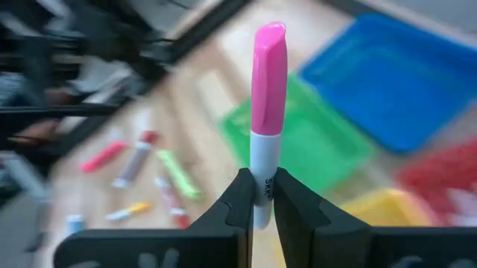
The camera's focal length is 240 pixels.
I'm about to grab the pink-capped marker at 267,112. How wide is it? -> about 1.1cm
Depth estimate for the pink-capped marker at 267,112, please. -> about 8.3cm
